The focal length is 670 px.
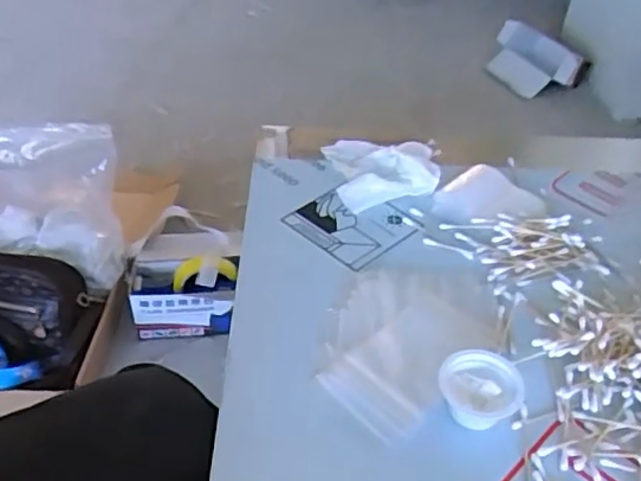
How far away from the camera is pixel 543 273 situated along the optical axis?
0.549 meters

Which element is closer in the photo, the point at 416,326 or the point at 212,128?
the point at 416,326

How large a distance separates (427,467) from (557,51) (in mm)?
1609

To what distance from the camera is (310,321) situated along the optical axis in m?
0.511

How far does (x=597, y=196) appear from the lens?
64.4 centimetres

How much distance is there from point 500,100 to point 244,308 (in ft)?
4.576

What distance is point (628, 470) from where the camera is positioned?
1.358 ft

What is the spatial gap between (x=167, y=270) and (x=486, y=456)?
734mm

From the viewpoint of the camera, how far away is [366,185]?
0.611 m

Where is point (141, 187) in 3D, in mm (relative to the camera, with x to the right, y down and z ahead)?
(-350, -103, 1328)

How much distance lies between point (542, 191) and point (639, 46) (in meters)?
1.204

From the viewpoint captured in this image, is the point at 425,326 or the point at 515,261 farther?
the point at 515,261

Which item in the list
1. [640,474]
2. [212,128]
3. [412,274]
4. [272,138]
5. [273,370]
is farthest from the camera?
[212,128]

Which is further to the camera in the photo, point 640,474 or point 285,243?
point 285,243

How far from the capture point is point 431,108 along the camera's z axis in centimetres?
180.0

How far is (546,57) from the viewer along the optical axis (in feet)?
5.831

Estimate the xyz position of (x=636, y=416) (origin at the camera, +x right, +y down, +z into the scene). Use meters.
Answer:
(0.210, 0.116, 0.439)

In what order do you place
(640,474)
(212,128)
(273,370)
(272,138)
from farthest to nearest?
(212,128), (272,138), (273,370), (640,474)

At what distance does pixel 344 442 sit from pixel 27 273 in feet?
2.255

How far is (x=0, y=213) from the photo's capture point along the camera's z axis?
104.6cm

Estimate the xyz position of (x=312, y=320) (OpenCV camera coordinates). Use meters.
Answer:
(-0.006, 0.061, 0.511)

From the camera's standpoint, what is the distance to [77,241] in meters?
0.995

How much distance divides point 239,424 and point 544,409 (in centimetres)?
20.7
